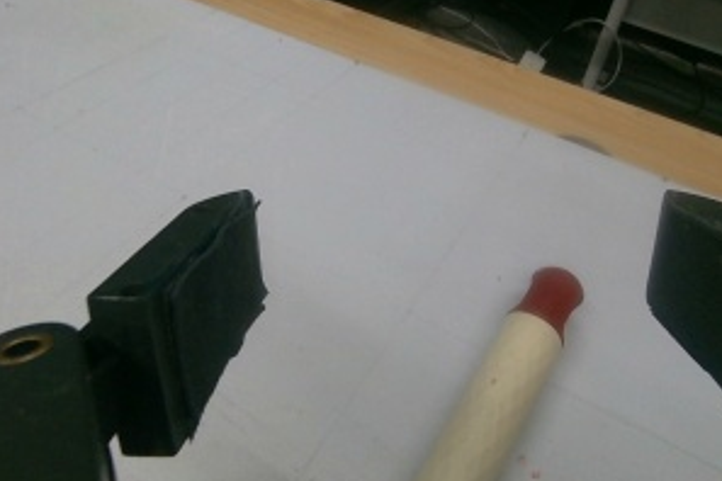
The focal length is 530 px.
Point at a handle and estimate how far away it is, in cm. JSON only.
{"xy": [499, 389], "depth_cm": 17.4}
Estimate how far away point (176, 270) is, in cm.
7.1
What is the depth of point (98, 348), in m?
0.066
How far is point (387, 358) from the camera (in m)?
0.201
